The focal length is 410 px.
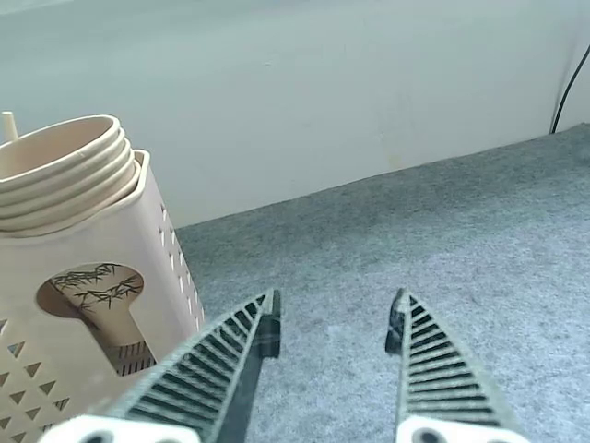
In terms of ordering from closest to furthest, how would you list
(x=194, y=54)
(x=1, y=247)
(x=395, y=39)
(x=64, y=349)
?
(x=1, y=247) → (x=64, y=349) → (x=194, y=54) → (x=395, y=39)

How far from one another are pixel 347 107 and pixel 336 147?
0.046 m

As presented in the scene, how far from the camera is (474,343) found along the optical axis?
0.931 feet

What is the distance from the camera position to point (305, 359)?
29.5 centimetres

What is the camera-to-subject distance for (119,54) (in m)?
0.390

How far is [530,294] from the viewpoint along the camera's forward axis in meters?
0.313

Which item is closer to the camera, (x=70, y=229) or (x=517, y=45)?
(x=70, y=229)

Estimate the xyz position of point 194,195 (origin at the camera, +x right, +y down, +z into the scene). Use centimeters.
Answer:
(-12.6, -3.0, 47.4)

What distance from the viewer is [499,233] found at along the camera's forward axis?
0.383 metres

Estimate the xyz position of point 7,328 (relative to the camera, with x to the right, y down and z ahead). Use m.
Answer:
(-0.144, 0.051, 0.200)

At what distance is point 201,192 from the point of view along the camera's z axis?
0.474 meters

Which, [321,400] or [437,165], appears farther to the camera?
[437,165]

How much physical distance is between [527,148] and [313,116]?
0.274 metres

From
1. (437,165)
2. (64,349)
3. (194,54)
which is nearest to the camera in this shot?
(64,349)

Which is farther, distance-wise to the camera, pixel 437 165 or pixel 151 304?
pixel 437 165

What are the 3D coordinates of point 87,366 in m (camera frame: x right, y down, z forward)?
(-0.118, 0.078, 0.225)

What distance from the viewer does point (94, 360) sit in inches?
8.83

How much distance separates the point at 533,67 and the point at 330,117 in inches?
9.93

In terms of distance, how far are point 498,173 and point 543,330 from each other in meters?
0.238

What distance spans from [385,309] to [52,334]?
0.729 feet

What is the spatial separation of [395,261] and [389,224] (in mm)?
61

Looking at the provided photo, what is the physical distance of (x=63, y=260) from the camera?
0.190 m

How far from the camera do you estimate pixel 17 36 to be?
1.195ft
